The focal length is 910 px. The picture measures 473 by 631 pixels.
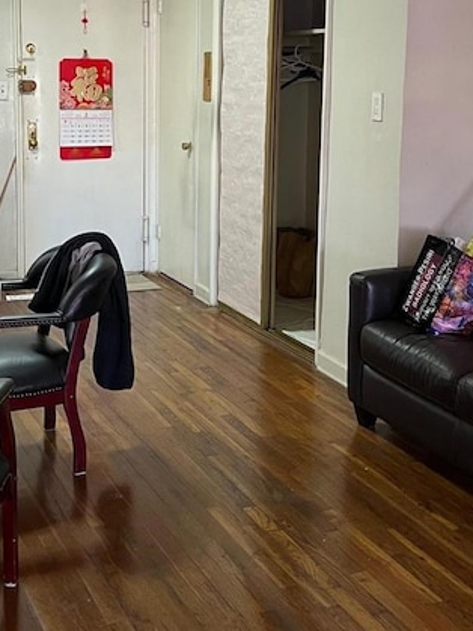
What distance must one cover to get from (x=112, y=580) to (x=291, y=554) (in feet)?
1.85

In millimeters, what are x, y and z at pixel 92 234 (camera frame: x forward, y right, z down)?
(3456, -552, -311)

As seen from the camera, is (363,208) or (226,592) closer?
(226,592)

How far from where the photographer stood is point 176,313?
5.53 metres

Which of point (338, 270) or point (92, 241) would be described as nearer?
point (92, 241)

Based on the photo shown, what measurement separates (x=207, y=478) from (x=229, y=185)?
2.37m

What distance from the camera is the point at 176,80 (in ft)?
19.2

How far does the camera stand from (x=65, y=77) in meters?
5.85

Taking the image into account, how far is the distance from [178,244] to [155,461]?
9.10 ft

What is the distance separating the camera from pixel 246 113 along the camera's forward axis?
16.6 ft

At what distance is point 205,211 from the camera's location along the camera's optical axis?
568 cm

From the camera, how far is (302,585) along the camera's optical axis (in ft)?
9.19

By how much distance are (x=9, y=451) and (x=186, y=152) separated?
3.41m

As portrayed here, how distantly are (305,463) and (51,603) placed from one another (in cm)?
126

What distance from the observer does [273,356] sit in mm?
4826

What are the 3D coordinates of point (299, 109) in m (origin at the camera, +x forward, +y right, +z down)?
(5.85, 0.41, -1.34)

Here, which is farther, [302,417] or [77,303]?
[302,417]

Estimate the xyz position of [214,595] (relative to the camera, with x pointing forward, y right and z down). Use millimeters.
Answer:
(2731, -68, 788)

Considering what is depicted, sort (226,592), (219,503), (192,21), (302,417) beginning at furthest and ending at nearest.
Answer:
(192,21) → (302,417) → (219,503) → (226,592)

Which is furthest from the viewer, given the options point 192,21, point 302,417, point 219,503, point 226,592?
point 192,21

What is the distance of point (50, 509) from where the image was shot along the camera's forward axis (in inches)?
125

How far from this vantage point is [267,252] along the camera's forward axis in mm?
5103

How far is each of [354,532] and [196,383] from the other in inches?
57.7
